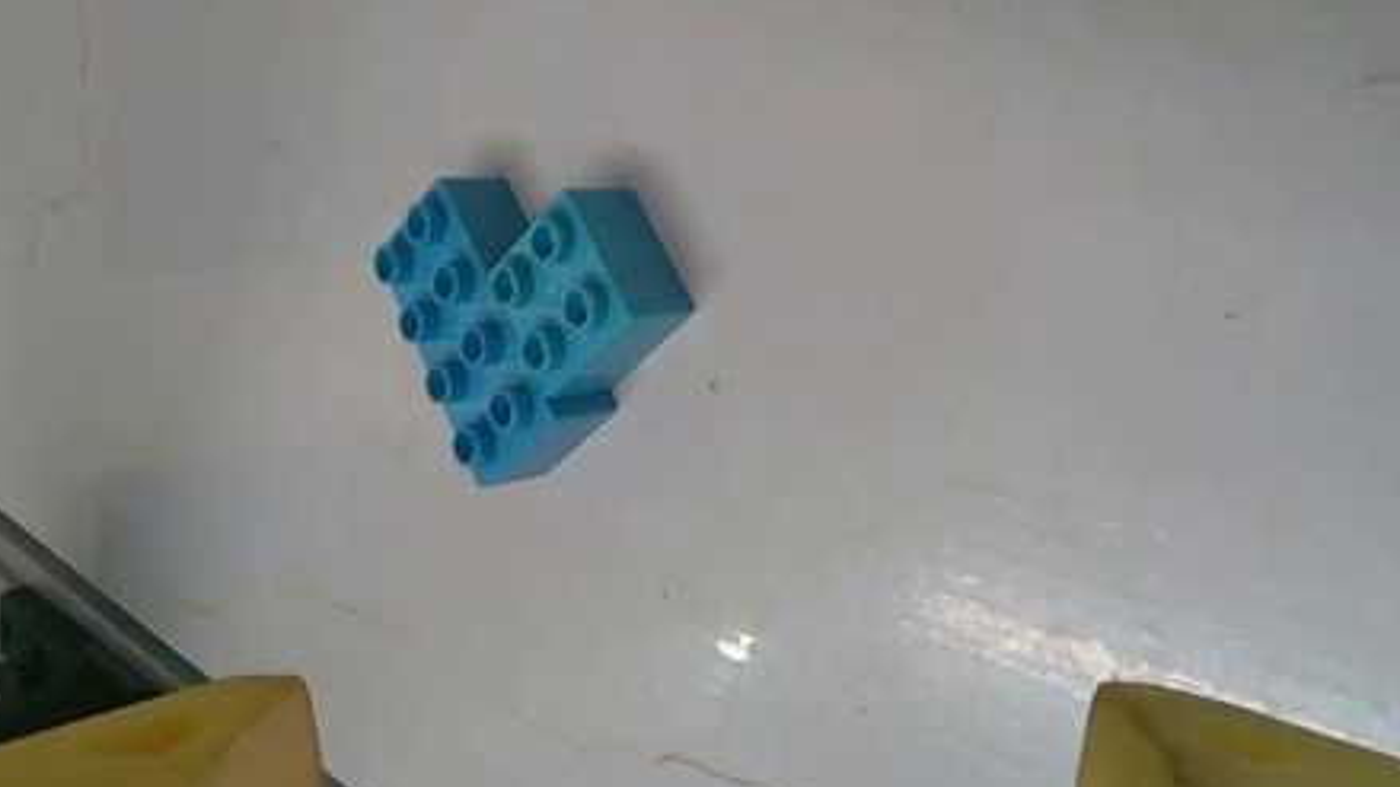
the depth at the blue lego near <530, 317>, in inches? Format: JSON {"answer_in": 10.3}
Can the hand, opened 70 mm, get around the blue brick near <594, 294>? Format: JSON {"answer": true}
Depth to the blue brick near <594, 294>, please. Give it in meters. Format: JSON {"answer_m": 0.244}
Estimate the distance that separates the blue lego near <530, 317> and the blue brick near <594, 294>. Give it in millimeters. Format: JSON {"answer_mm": 22}
